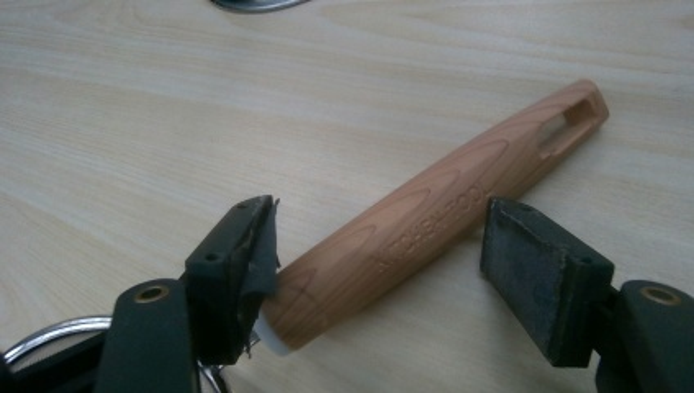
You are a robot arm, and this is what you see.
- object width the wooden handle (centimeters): 2.1
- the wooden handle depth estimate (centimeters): 9.9
